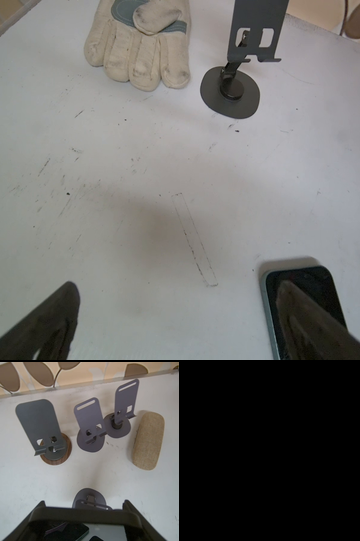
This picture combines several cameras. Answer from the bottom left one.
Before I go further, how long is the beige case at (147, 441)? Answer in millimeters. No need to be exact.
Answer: 158 mm
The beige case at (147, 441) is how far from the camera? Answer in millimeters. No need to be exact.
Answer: 258 mm
